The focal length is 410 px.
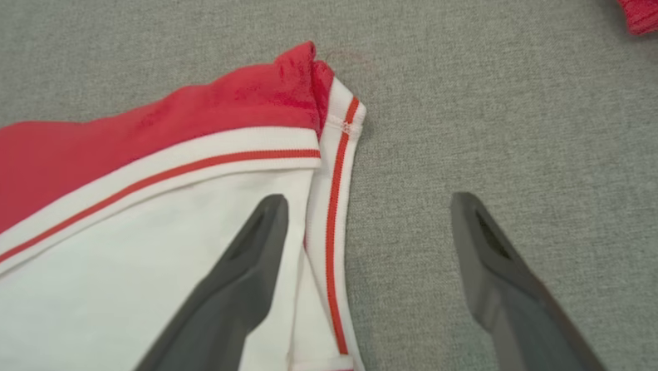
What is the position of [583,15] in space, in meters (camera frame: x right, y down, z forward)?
(0.117, -0.078, 0.178)

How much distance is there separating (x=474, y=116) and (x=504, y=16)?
54 millimetres

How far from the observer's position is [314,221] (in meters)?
0.170

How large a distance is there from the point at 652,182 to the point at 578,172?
0.095ft

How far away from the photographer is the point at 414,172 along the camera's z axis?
0.175 metres

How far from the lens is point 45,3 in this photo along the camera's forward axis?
0.253m

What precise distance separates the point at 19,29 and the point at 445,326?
0.294m

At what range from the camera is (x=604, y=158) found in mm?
162

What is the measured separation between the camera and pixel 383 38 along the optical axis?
19.3 centimetres

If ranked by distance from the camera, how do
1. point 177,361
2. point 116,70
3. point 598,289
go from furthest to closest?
point 116,70 → point 598,289 → point 177,361

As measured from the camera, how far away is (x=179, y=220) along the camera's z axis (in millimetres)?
172

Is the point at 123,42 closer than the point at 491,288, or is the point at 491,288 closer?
the point at 491,288

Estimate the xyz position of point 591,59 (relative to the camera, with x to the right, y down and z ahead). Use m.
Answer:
(0.116, -0.056, 0.172)

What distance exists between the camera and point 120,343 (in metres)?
0.169

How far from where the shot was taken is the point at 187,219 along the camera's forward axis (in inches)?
6.73

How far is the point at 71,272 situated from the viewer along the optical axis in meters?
0.174

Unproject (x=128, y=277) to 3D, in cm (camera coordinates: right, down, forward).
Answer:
(-8.2, 3.7, 17.3)

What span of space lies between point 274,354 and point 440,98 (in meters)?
0.126

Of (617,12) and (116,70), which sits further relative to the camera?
(116,70)

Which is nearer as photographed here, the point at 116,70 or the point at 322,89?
the point at 322,89

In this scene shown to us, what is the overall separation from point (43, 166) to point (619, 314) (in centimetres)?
24.8

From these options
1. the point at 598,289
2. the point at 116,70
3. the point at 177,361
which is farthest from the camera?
the point at 116,70

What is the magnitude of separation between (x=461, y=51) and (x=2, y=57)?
0.265 m
